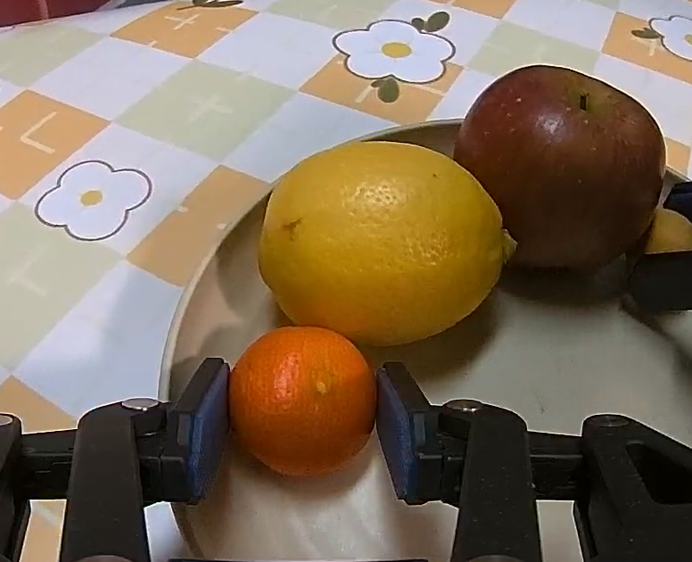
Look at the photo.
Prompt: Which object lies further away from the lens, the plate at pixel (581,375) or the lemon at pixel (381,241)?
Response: the plate

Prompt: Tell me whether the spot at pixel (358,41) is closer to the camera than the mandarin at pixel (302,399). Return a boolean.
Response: false

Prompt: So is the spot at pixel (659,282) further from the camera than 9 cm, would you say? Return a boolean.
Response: true

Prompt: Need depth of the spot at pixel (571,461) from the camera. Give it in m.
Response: 0.098 m

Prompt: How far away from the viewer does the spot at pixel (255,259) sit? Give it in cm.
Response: 19.0 cm

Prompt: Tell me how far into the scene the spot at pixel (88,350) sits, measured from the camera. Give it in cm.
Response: 19.1 cm

